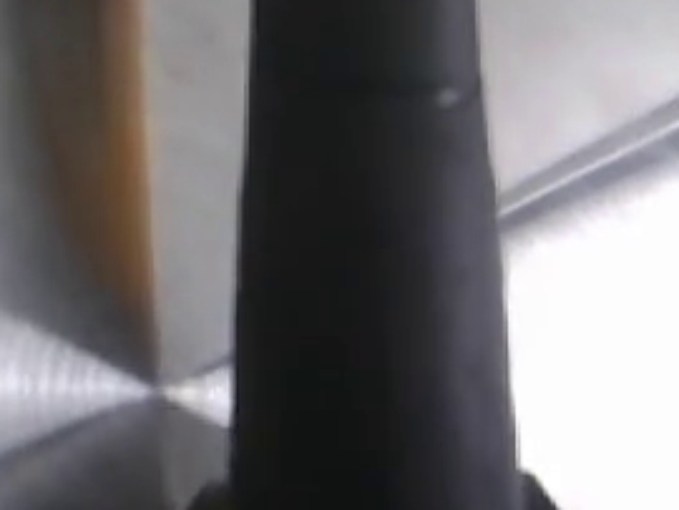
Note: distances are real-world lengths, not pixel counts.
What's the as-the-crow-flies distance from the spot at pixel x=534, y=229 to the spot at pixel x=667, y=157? 2.7 cm.
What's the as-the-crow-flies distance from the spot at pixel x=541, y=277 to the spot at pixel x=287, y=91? 7.7 cm.
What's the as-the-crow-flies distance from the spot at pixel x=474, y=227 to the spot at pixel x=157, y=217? 5.8 cm.
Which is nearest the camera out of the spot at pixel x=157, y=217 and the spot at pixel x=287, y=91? The spot at pixel x=287, y=91.
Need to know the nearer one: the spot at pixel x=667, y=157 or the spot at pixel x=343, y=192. The spot at pixel x=343, y=192.
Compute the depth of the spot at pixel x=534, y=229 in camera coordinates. 16.0 cm.
